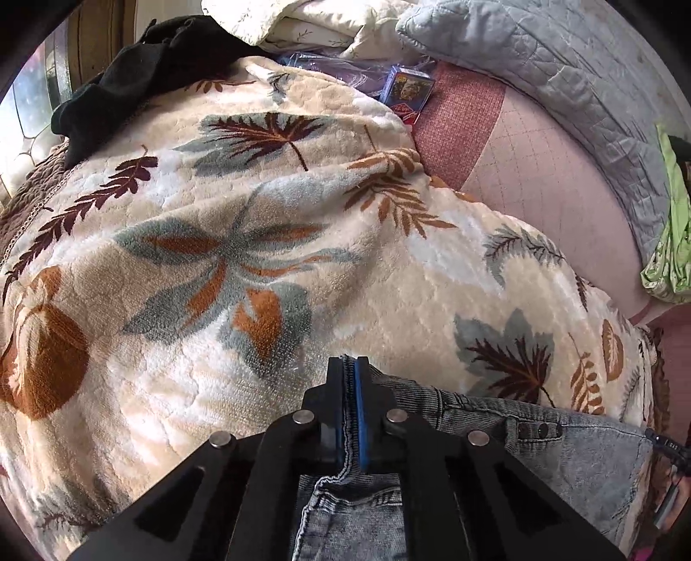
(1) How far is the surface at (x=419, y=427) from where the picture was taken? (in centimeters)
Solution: It's roughly 7 centimeters from the lens.
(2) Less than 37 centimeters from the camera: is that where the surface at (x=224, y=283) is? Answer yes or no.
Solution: Yes.
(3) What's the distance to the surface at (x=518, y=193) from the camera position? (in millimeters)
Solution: The camera is 311 millimeters from the surface at (x=518, y=193).
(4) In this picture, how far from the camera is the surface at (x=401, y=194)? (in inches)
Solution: About 10 inches from the camera.
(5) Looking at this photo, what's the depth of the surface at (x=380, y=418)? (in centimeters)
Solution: Estimated at 8 centimeters.
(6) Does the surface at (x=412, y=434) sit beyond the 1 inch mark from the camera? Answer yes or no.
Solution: Yes.
